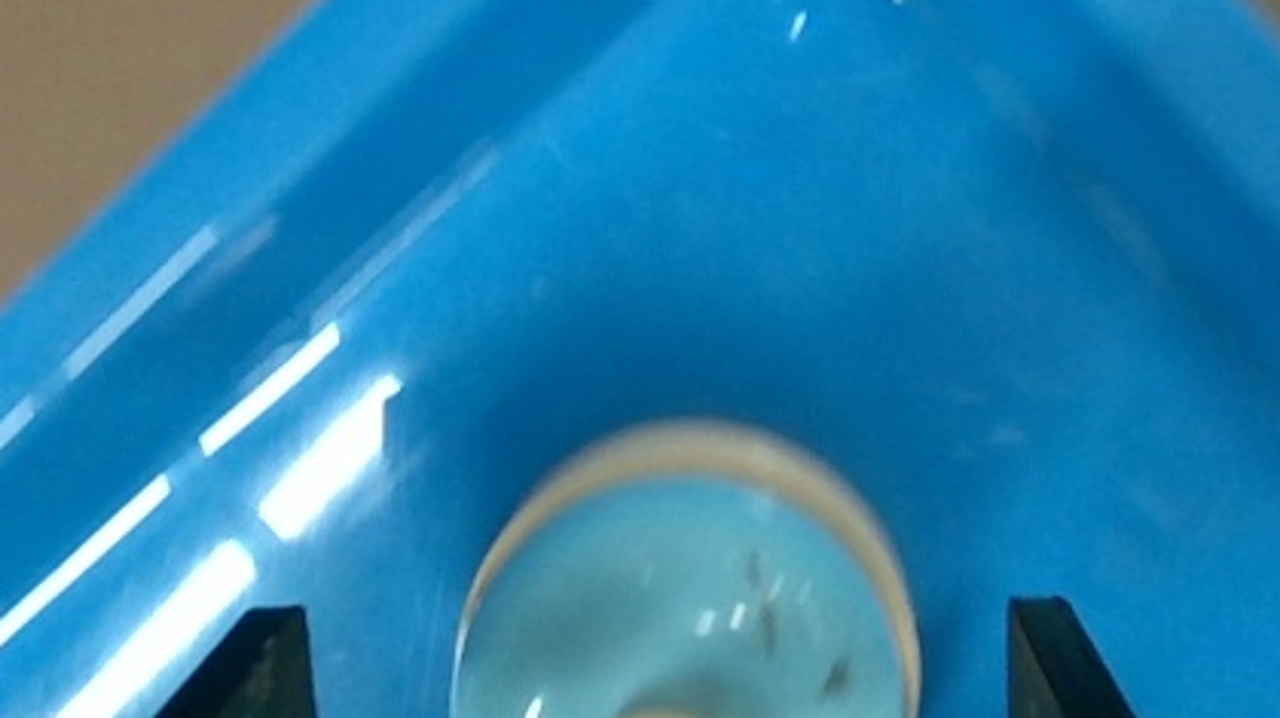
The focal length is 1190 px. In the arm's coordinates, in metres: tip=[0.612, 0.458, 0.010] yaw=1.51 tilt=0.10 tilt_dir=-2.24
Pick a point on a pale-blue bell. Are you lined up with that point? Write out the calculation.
Pale-blue bell: pixel (685, 679)
Where the gripper would land: (659, 624)
Gap right in the picture ≈ 0.006 m
Gap up in the picture ≈ 0.003 m
Picture right, in the arm's axes = (cos(yaw), sin(yaw)) = (cos(1.51), sin(1.51)) = (0.061, 0.998)
Picture up, in the arm's axes = (-sin(yaw), cos(yaw)) = (-0.998, 0.061)
Move = gap right × picture right + gap up × picture up = 0.006 × (0.061, 0.998) + 0.003 × (-0.998, 0.061) = (-0.003, 0.006) m
New position = tip + move = (0.612, 0.458) + (-0.003, 0.006) = (0.609, 0.464) m
Distance to move = √((-0.003)² + 0.006²) = 0.007 m
Lined up (within 0.02 m)? 0.007 < 0.02, so yes
